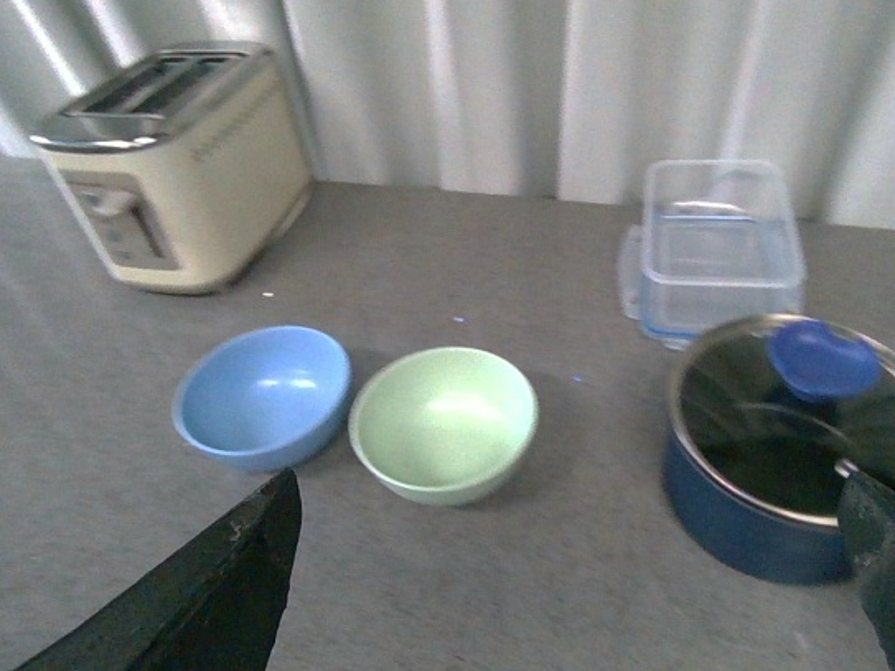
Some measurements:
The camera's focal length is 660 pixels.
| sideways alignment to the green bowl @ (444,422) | 5.5 cm left |
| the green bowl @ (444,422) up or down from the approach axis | down |
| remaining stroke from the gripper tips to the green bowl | 34.2 cm |
